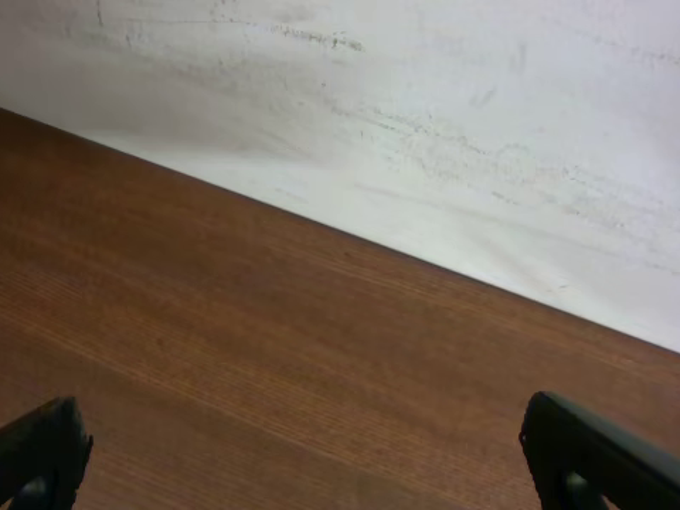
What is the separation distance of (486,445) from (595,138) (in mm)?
204

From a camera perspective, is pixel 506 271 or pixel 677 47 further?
pixel 506 271

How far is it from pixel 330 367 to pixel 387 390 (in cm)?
4.1

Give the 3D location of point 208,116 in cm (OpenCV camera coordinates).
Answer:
(-7.9, -8.3, 27.3)

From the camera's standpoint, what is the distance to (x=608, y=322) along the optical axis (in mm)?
339

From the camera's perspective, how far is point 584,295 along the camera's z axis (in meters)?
0.32

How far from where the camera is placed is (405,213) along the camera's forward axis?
0.975 ft

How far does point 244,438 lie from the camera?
0.29 m

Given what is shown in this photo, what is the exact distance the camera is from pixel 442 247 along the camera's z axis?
322 mm

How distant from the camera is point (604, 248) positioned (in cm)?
26.3

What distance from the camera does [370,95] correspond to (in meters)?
0.22

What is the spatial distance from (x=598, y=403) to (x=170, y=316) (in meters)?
0.30

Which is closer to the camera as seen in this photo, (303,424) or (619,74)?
(619,74)

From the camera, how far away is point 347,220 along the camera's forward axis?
33.3cm

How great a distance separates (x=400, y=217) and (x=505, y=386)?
137 millimetres

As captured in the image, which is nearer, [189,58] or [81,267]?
[189,58]

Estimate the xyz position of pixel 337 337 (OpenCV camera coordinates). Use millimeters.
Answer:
(-2, 57, 320)
